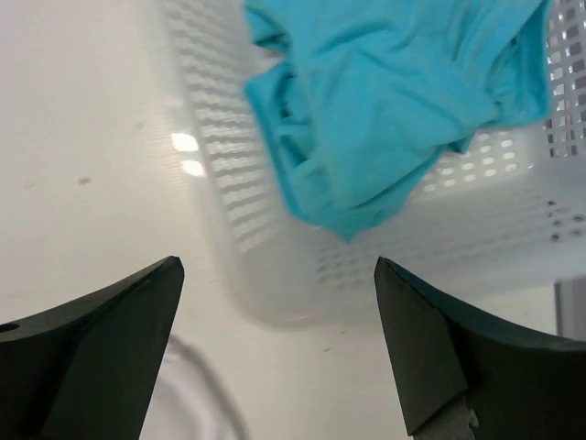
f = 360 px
i need the depth for point (x=43, y=274)
In m, please.

0.345

Do you think point (x=417, y=31) or point (x=382, y=425) is closer to the camera?

point (x=417, y=31)

Using depth, how far is point (x=27, y=150) from point (x=417, y=31)? In m, please.

0.343

